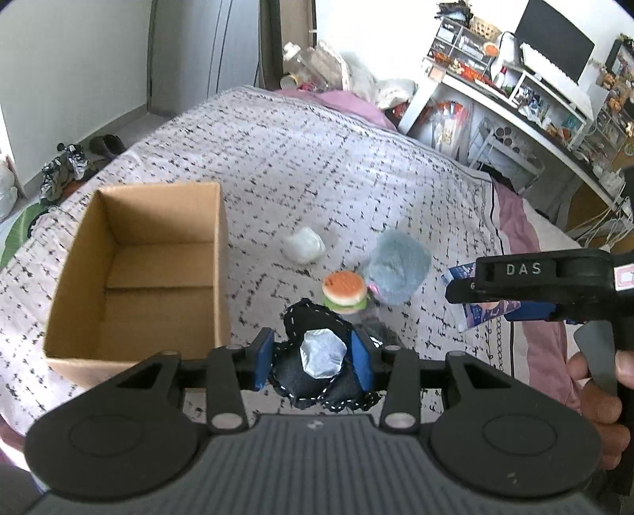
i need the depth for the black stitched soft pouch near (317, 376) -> Approximately 13.3 cm.
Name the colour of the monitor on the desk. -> Black
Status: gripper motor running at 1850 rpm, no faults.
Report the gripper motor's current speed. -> The gripper motor is running at 1850 rpm.
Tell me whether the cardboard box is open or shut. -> The cardboard box is open.
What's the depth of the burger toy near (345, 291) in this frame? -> Approximately 30.9 cm.
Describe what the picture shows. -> A black gripper reaches over a bed with a patterned cover, where a cardboard box and several small soft items lie, with a cluttered desk in the background.
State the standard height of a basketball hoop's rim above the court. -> A standard basketball rim is 10 feet, or about 3.05 metres, above the court.
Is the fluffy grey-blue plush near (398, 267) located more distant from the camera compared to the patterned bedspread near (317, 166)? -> No.
